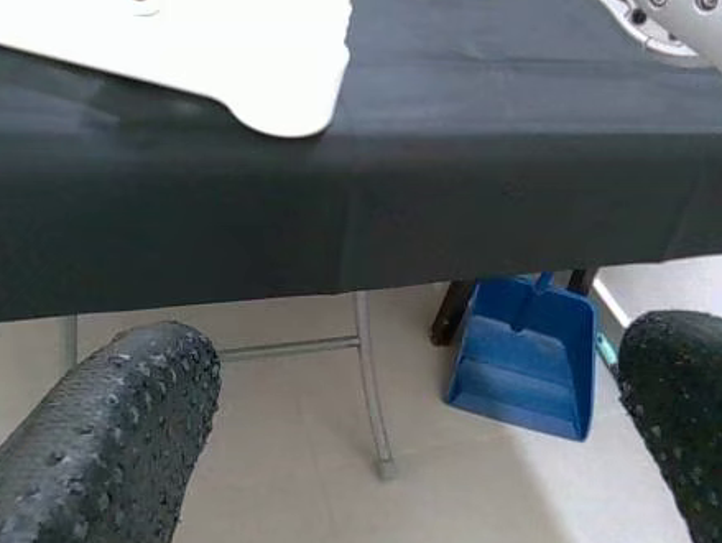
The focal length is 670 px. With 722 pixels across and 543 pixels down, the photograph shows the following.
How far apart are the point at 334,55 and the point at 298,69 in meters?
0.02

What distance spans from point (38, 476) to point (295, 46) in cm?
29.3

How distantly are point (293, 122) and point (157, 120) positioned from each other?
63 mm

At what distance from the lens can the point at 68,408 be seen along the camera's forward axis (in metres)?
0.07

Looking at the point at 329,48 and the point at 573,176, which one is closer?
the point at 329,48

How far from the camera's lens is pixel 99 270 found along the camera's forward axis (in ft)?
1.10

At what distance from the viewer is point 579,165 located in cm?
40.4

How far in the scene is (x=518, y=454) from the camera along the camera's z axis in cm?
109.5

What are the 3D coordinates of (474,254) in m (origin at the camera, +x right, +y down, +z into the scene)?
(0.070, -0.010, 0.416)

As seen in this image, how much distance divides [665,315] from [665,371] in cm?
1.0

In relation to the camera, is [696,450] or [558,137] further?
[558,137]

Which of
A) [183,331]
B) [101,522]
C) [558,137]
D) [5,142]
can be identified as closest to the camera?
[101,522]

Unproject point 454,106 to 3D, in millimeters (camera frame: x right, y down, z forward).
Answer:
(52, -93, 378)

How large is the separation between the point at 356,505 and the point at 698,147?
0.70 metres

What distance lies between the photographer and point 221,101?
1.079ft

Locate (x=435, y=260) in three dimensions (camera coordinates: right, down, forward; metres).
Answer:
(0.044, -0.006, 0.406)

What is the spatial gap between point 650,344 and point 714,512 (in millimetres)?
27

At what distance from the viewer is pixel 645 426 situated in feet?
0.31

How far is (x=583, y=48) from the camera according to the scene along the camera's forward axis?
0.49m

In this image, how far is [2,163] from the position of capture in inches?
11.63

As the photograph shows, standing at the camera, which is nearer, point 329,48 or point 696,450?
point 696,450

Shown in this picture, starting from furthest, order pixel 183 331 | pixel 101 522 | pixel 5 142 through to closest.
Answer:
1. pixel 5 142
2. pixel 183 331
3. pixel 101 522

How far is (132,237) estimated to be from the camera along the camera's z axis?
0.33 m
